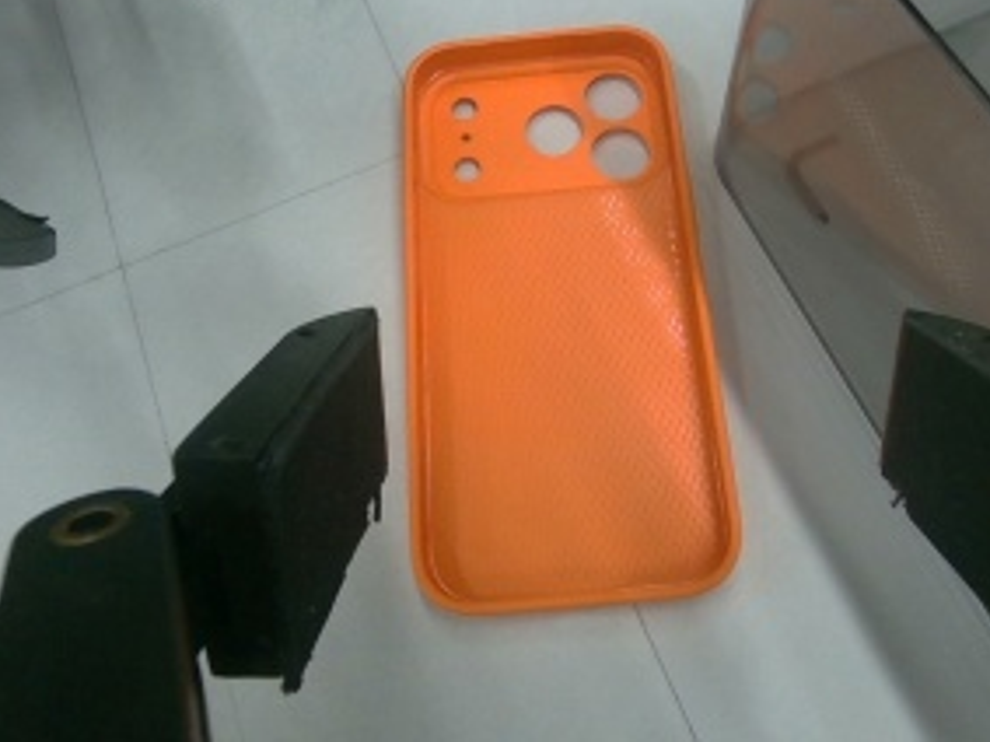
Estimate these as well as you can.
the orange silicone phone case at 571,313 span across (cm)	7.6
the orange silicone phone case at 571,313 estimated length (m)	0.156
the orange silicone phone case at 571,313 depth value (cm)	19.9
